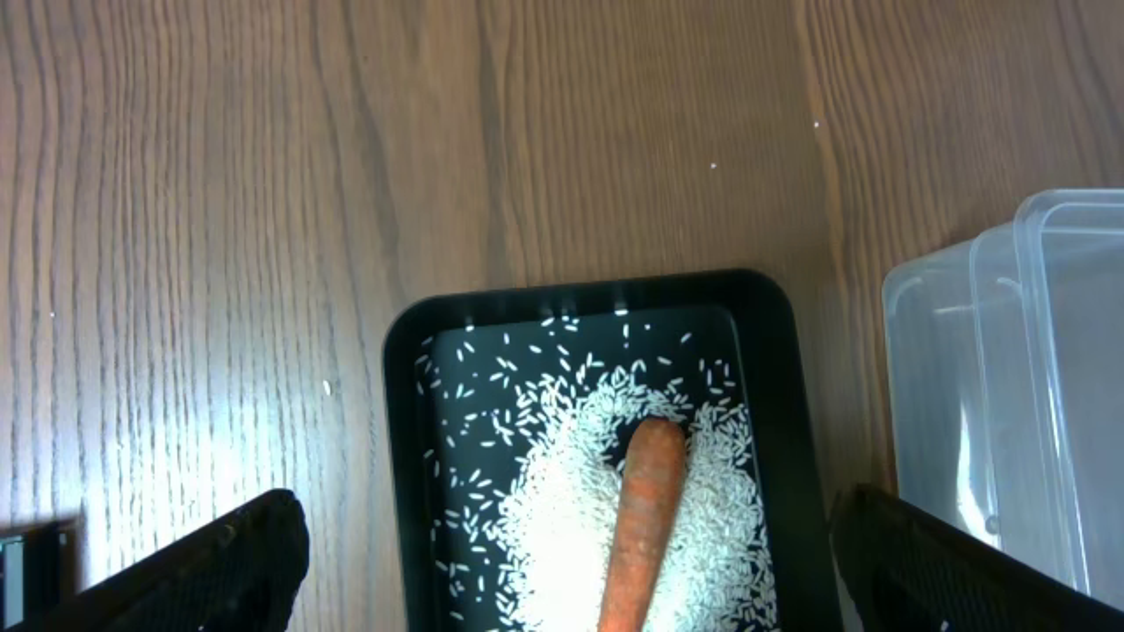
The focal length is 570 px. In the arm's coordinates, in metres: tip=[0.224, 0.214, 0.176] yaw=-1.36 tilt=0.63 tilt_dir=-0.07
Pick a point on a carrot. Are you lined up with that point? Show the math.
Carrot: pixel (657, 446)
Going straight down, the gripper lands at: (485, 440)
Gap right in the picture ≈ 0.077 m
Gap up in the picture ≈ -0.001 m
Picture right, in the arm's axes = (cos(yaw), sin(yaw)) = (cos(-1.36), sin(-1.36)) = (0.209, -0.978)
Picture up, in the arm's axes = (-sin(yaw), cos(yaw)) = (0.978, 0.209)
Move = gap right * picture right + gap up * picture up = 0.077 * (0.209, -0.978) + (-0.001) * (0.978, 0.209) = (0.015, -0.076) m
New position = tip + move = (0.224, 0.214) + (0.015, -0.076) = (0.239, 0.138) m
Distance to move = sqrt(0.015^2 + (-0.076)^2) = 0.077 m
Lined up (within 0.02 m)? 0.077 >= 0.02, so no
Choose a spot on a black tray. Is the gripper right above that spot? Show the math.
Black tray: pixel (727, 306)
Going straight down, the gripper lands at: (485, 440)
Gap right in the picture ≈ 0.124 m
Gap up in the picture ≈ 0.070 m
Picture right, in the arm's axes = (cos(yaw), sin(yaw)) = (cos(-1.36), sin(-1.36)) = (0.209, -0.978)
Picture up, in the arm's axes = (-sin(yaw), cos(yaw)) = (0.978, 0.209)
Move = gap right * picture right + gap up * picture up = 0.124 * (0.209, -0.978) + 0.070 * (0.978, 0.209) = (0.094, -0.107) m
New position = tip + move = (0.224, 0.214) + (0.094, -0.107) = (0.318, 0.107) m
Distance to move = sqrt(0.094^2 + (-0.107)^2) = 0.142 m
Lined up (within 0.02 m)? 0.142 >= 0.02, so no
